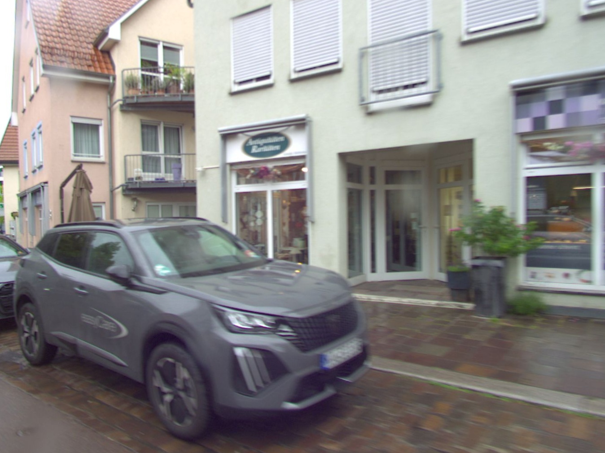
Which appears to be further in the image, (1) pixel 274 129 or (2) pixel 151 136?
(2) pixel 151 136

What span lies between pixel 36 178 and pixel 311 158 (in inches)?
508

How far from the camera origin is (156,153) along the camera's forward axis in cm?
1526

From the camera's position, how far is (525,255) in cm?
643

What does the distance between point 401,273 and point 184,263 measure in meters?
5.30

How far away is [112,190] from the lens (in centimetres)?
1454

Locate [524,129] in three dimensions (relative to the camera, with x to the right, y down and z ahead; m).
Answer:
(2.90, -1.26, 6.37)

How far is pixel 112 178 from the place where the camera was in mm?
14706

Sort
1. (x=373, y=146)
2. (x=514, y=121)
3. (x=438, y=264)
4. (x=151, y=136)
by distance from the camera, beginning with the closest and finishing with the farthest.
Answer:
(x=514, y=121) < (x=373, y=146) < (x=438, y=264) < (x=151, y=136)

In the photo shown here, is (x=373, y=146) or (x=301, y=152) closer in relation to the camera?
(x=373, y=146)

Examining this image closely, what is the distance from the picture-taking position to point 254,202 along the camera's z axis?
8736 mm

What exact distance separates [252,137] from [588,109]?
196 inches

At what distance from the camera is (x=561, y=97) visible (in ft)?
20.3

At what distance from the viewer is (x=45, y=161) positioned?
1413 cm

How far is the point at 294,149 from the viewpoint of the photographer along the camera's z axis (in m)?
7.97

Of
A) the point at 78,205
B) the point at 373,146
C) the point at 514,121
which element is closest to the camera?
the point at 514,121

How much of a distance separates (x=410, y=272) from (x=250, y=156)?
3.88m

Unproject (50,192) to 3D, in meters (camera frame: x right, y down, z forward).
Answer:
(-8.20, -1.08, 13.67)

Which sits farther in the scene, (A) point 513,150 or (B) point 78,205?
(B) point 78,205

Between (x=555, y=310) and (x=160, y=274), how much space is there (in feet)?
16.9

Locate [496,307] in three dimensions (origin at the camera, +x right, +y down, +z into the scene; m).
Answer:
(2.45, 1.01, 6.14)

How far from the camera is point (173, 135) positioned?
52.1 feet

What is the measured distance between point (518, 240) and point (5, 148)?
3253 cm
